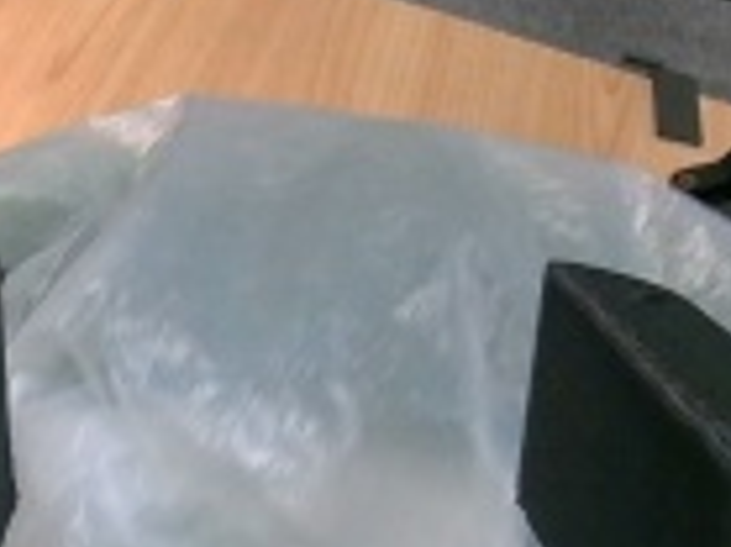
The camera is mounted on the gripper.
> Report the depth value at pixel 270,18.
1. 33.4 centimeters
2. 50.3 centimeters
2. 50.3 centimeters
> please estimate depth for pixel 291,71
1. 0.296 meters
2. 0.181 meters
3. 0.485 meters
3. 0.485 meters
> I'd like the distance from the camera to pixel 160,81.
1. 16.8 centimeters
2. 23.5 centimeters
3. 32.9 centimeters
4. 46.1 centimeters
4. 46.1 centimeters
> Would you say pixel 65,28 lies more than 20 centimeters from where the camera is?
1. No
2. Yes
2. Yes
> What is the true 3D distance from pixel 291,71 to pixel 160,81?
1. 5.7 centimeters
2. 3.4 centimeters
1. 5.7 centimeters
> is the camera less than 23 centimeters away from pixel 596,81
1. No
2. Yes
1. No
